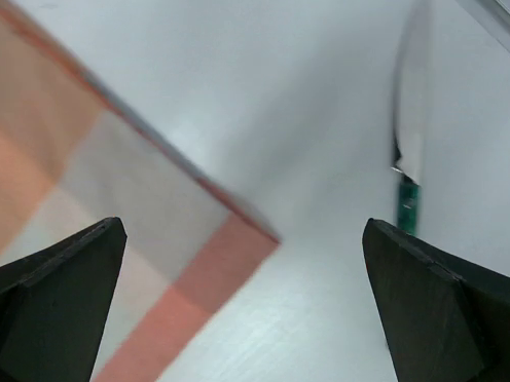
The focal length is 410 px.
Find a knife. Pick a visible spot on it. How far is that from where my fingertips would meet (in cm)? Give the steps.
Where the fingertips would meet: pixel (241, 227), depth ≈ 14.9 cm
Knife: pixel (412, 94), depth ≈ 26.0 cm
Forward = object depth - fingertip depth = 26.0 - 14.9 = 11.1 cm
Right of the fingertips ≈ 11.1 cm
Down from the fingertips ≈ -7.0 cm
Straight-line distance = sqrt(forward^2 + right^2 + down^2) = sqrt(11.1^2 + 11.1^2 + (-7.0)^2) = 17.2 cm
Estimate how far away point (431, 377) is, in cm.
9.5
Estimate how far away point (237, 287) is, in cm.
27.6
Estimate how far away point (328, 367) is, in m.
0.278
